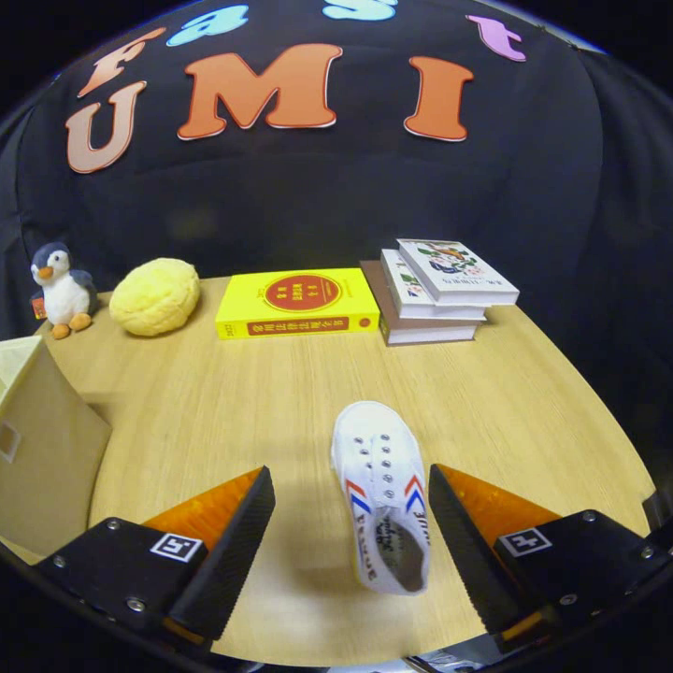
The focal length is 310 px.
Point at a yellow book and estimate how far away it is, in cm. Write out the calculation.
Position in the image: (282, 302)
Endpoints: (220, 307), (374, 298)
Span in pixels = √((374 - 220)² + (307 - 298)²) = 154 px
Actual span ≈ 27.4 cm
Distance from the camera = focal length × actual span / span in pixels = 310 × 27.4 / 154 = 55.2 cm
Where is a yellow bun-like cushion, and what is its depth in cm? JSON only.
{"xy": [157, 293], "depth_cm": 43.8}
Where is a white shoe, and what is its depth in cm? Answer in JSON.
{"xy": [373, 445], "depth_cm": 29.5}
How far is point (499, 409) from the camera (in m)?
0.388
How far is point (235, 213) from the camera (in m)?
0.651
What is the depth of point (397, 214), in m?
0.693
